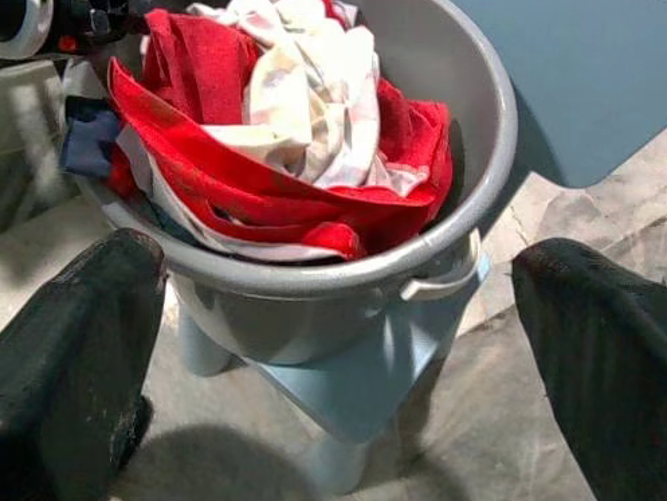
The estimated depth of point [416, 215] from the camera is 38.3 cm.
The actual distance between point [618, 376] and point [325, 161] is close to 28.8 cm.
The camera is separated from point [325, 161] by 35.0 cm.
Point [439, 124] and point [448, 181] are 4.6 cm apart.
